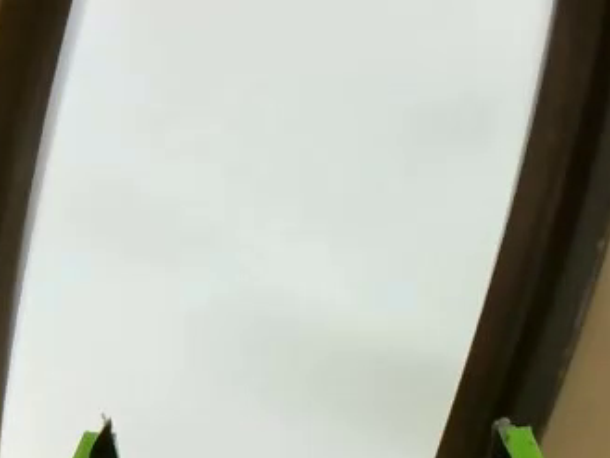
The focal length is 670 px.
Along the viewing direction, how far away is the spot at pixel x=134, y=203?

around 298 mm

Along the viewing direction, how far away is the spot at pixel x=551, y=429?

around 262 mm

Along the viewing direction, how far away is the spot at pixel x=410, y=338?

around 271 mm

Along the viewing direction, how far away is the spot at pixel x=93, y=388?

around 306 mm

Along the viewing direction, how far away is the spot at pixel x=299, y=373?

around 282 mm

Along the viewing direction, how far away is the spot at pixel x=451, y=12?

around 262 mm

